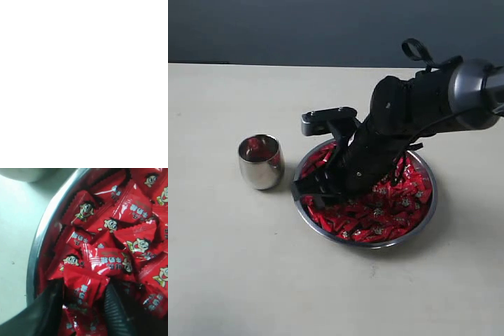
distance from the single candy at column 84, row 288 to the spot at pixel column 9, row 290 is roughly 10.3 cm
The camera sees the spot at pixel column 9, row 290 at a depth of 18.1 cm.
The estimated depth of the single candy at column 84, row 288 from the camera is 11.3 cm.
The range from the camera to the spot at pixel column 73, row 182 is 12.0 cm.
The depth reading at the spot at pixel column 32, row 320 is 6.9 cm.
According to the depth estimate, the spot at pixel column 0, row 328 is 6.3 cm from the camera.
